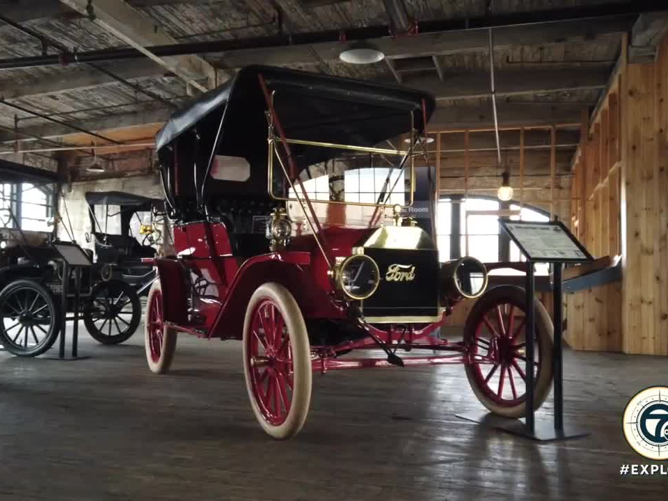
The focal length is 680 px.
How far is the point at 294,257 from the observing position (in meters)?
3.20

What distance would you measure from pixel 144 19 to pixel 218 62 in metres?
1.52

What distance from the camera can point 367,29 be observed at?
21.5 feet

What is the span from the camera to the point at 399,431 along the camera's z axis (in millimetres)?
3292

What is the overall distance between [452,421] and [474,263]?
85 cm

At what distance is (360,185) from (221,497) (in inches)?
85.8

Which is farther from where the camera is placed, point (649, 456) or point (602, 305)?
point (602, 305)

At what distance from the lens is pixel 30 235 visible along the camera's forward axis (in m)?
7.37

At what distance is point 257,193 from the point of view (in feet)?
15.8

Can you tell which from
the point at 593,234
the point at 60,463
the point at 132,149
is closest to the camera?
the point at 60,463

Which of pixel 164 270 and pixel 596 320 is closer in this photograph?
pixel 164 270

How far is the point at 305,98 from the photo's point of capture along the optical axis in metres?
3.66

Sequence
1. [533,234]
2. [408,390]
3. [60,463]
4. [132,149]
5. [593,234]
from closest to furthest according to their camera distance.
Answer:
[60,463] < [533,234] < [408,390] < [593,234] < [132,149]

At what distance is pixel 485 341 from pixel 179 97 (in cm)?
892

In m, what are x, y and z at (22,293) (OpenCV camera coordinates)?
(-2.89, 0.40, 6.14)

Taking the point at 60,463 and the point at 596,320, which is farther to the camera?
the point at 596,320

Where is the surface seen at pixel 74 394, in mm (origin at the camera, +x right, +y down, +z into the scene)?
(-1621, 899, 4152)

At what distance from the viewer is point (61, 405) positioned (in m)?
3.78

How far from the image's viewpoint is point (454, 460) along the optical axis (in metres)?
2.78

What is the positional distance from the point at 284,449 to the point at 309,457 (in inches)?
6.4

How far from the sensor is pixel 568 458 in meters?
2.84

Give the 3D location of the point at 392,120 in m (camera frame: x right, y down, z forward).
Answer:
(0.34, -0.77, 4.02)

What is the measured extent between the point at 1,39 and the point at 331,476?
810 cm
